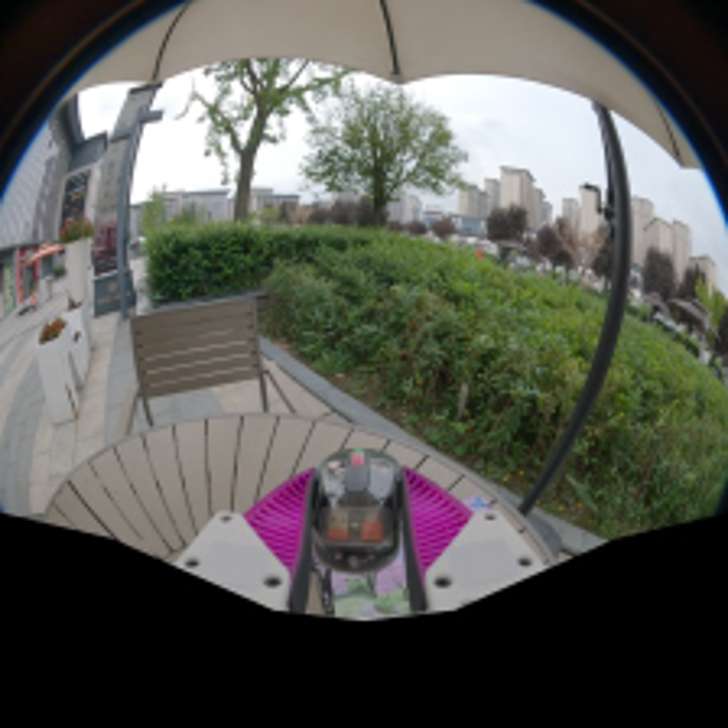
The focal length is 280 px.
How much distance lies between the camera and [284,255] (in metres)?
3.376

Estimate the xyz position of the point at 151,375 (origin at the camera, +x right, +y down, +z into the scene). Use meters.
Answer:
(-0.741, 0.043, 0.779)

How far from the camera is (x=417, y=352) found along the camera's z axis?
1828 mm

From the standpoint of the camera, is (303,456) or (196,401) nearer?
(303,456)

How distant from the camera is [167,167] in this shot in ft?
10.485

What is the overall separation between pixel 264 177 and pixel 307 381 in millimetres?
4298

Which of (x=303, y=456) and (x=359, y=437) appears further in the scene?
(x=359, y=437)

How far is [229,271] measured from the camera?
3001mm

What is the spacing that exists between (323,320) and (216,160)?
182.35 inches

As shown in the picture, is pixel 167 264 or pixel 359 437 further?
pixel 167 264

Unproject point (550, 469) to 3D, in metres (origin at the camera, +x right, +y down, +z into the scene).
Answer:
(0.561, 0.321, 0.673)

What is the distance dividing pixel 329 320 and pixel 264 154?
3.997 metres

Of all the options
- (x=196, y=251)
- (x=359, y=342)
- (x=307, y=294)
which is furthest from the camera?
(x=196, y=251)

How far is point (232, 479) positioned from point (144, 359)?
2.318ft

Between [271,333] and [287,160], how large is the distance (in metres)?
3.726

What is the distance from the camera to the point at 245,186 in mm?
3826

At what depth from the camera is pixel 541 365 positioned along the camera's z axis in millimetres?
1244

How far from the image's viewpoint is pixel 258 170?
397.8cm

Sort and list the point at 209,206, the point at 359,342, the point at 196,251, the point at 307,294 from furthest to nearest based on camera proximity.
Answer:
the point at 209,206 → the point at 196,251 → the point at 307,294 → the point at 359,342

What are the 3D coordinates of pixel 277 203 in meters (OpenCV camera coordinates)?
(-1.650, -3.047, 4.626)

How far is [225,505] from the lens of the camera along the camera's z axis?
330 millimetres

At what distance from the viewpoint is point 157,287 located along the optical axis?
8.312 feet

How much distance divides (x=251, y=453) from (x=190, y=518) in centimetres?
16.4
